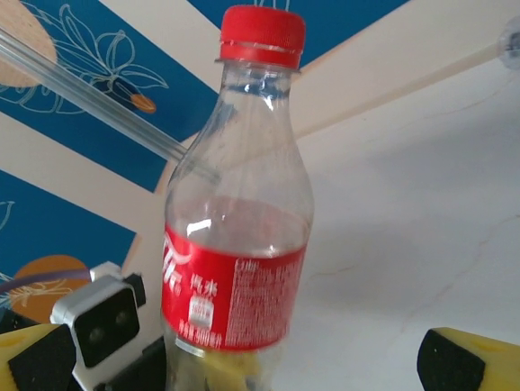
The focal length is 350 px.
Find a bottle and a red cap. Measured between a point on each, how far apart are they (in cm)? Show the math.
Bottle: pixel (239, 221), depth ≈ 13.1 cm
Red cap: pixel (262, 35), depth ≈ 11.9 cm
Gap across the image ≈ 6.3 cm
Depth gap = 13.1 − 11.9 = 1.2 cm
Straight-line distance = √(gap across the image² + depth gap²) = √(6.3² + 1.2²) = 6.4 cm
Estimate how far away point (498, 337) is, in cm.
31.1
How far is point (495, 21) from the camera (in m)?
0.411
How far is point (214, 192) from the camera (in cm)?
13.4
